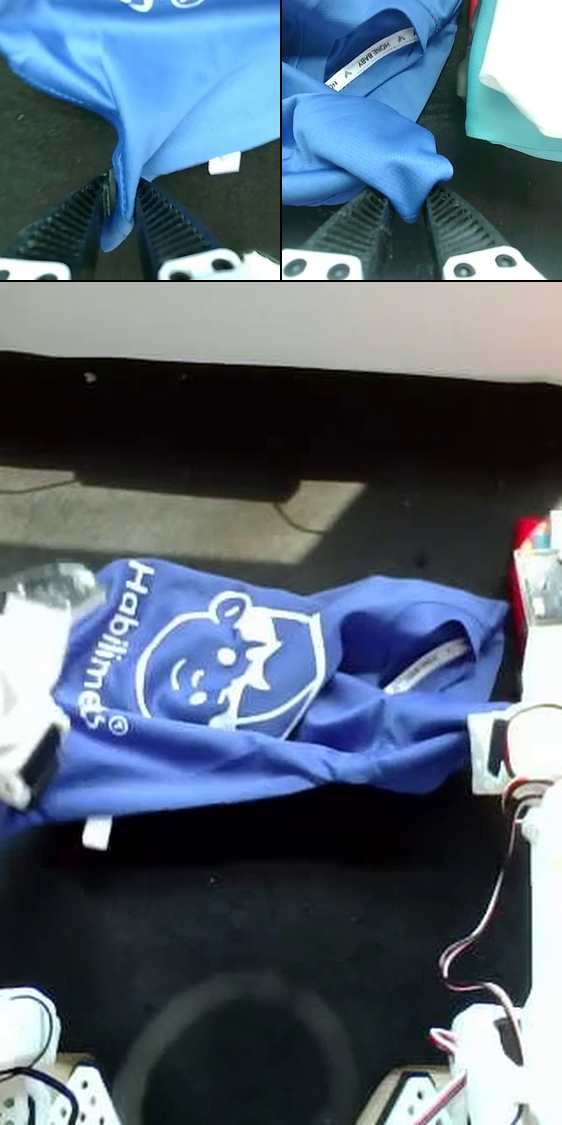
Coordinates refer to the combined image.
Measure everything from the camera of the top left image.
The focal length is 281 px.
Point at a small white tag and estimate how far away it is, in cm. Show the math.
Pixel: (224, 163)
Endpoints: (208, 166), (240, 161)
Size in pixels = sqrt((240 - 208)^2 + (166 - 161)^2) = 32 px
True size ≈ 1.9 cm
Depth = focal length * true size / size in pixels = 281 * 1.9 / 32 = 16.7 cm
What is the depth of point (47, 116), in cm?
16.0
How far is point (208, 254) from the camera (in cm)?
8.0
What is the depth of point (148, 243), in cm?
8.9
